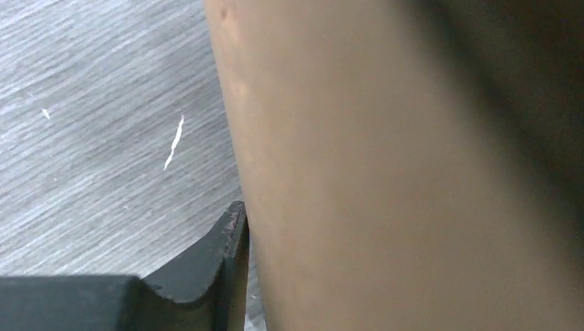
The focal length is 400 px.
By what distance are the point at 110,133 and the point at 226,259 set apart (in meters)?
0.110

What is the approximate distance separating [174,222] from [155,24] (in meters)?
0.089

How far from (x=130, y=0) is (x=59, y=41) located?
0.035m

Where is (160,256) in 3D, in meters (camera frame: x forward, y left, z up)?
(0.177, 0.059, -0.041)

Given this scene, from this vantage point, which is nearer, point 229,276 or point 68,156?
point 229,276

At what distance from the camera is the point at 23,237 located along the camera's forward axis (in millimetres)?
165

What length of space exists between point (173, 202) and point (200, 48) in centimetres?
7.1

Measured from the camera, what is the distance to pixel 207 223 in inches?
7.15

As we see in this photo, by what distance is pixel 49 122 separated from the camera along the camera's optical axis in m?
0.167

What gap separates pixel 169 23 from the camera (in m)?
0.177

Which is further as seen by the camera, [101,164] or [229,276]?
[101,164]

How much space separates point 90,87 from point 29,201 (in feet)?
0.182

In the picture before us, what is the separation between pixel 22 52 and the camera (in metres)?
0.164

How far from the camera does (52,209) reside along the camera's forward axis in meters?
0.167

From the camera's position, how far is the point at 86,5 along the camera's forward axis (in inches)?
6.67

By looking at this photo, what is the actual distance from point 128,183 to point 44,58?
6.4cm

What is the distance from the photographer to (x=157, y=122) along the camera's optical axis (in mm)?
176

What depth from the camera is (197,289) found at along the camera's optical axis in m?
0.071

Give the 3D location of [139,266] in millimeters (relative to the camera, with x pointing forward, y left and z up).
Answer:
(175, 68, -45)

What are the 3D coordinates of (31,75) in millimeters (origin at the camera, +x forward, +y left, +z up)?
(165, 112, 39)
